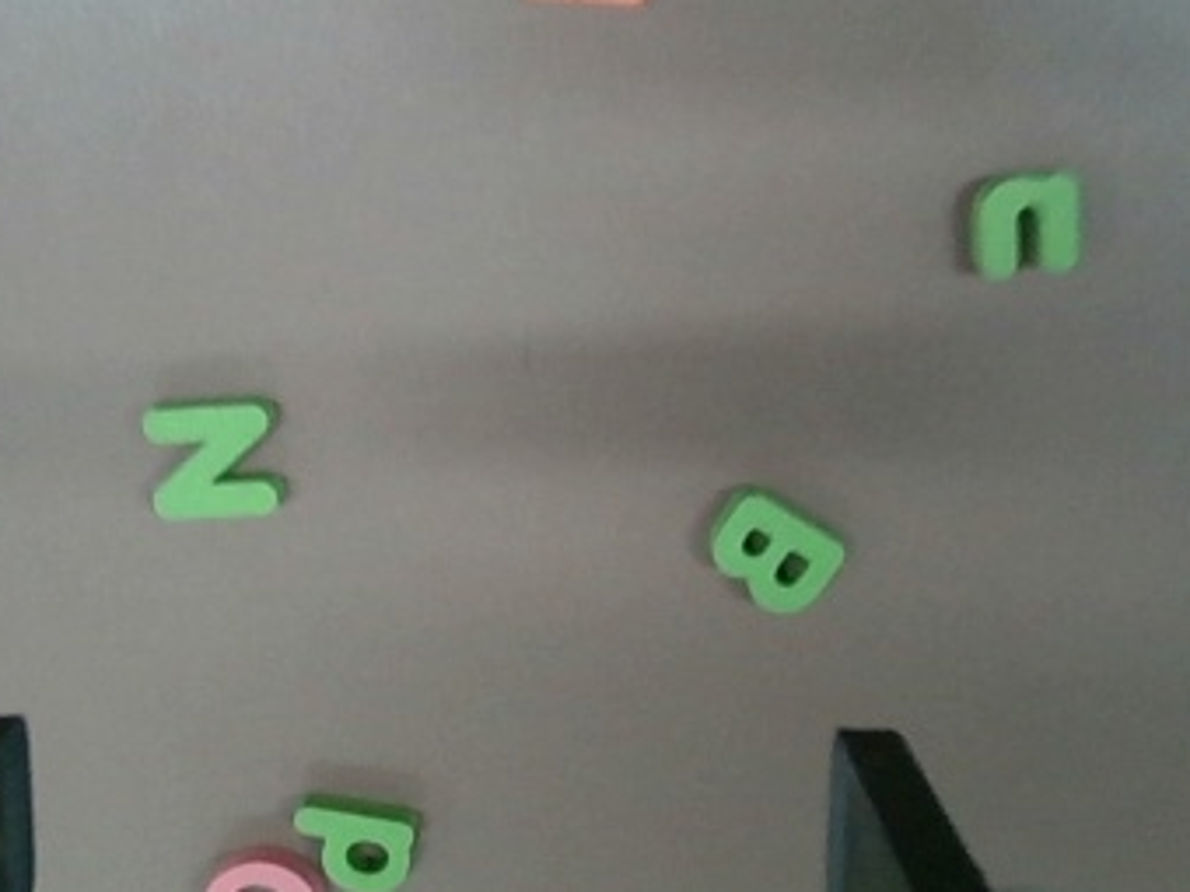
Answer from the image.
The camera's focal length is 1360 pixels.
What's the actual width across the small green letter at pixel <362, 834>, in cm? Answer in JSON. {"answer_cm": 2.6}
